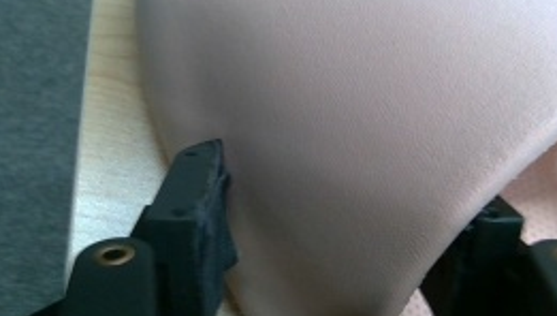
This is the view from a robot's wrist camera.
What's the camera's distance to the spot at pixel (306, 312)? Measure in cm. 9.1 cm
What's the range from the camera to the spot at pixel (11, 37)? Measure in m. 0.848 m
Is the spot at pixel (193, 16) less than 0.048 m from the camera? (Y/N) N
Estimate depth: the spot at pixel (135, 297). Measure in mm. 59 mm
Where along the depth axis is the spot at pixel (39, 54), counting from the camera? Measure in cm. 85.0 cm
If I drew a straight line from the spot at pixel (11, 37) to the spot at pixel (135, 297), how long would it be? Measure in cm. 95.5 cm
